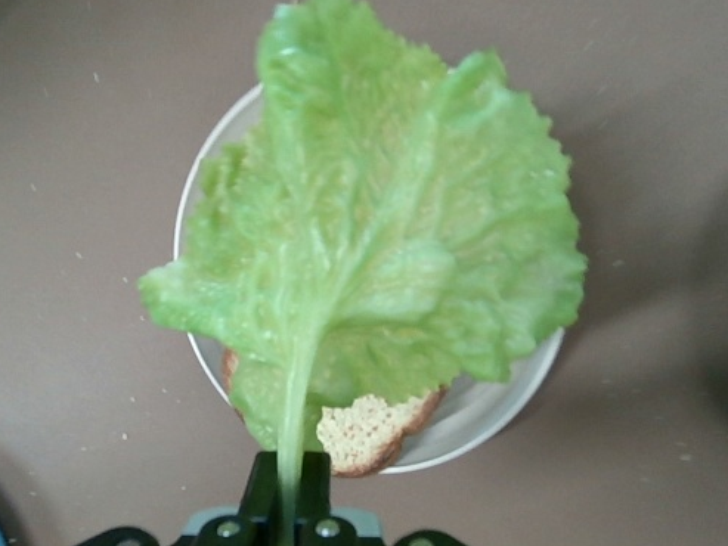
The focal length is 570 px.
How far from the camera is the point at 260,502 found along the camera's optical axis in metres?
0.129

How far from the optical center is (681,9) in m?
0.242

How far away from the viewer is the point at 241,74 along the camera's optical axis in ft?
1.028

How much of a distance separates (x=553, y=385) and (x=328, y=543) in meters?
0.185

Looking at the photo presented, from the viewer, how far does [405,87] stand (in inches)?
5.25

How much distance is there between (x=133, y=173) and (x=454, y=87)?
267mm

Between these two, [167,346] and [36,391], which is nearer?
[167,346]

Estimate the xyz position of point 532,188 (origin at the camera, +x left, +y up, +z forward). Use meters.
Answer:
(-0.039, 0.020, 0.136)

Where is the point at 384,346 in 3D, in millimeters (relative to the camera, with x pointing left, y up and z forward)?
(-5, -18, 140)

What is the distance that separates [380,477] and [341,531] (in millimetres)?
197

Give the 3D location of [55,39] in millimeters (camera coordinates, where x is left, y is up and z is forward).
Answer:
(199, 151, 357)

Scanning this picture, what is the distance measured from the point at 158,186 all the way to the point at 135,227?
31mm

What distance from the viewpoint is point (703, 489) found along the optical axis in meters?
0.252

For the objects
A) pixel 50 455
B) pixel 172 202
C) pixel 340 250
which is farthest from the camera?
pixel 50 455

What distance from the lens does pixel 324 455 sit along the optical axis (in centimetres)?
15.3

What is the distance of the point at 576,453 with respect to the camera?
270 mm

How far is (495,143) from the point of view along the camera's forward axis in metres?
0.134

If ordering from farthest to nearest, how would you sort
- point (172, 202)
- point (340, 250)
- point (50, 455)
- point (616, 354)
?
point (50, 455)
point (172, 202)
point (616, 354)
point (340, 250)

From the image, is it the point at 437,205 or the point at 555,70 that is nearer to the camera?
the point at 437,205

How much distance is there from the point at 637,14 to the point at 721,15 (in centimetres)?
3.1

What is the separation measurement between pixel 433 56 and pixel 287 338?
7.5 centimetres

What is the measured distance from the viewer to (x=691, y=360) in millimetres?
249

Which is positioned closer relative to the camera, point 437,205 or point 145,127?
point 437,205
